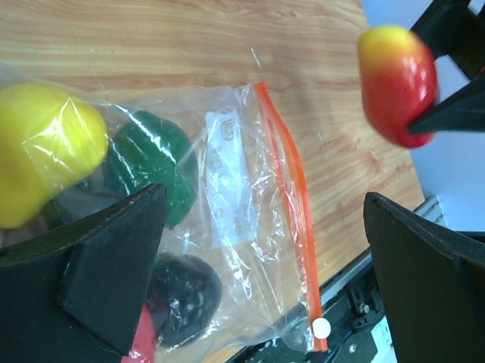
Question: As the camera sees it, on which side, left or right, is the red-and-yellow fruit at <398, 72> free to be touched without a sideways swipe also catching the orange zip strip?
Answer: right

Question: If the red-and-yellow fruit at <398, 72> and the orange zip strip were both pushed rightward across the camera's view, which of the orange zip strip or the red-and-yellow fruit at <398, 72> would be in the lead?
Answer: the red-and-yellow fruit

